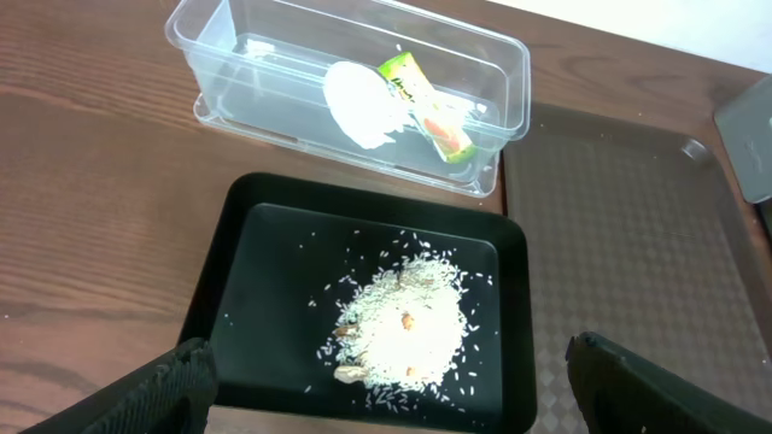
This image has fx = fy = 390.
**Question:** How much further along its pointing direction must the tool tip go to reach the level of the black tray near (263,275)?
A: 21.5 cm
B: 45.7 cm
**Answer:** A: 21.5 cm

**Question:** Which way, and how far, should the hand shift sideways to be centered on the black tray near (263,275)?
A: 11.0 cm to the left
B: 11.0 cm to the right
**Answer:** A: 11.0 cm to the left

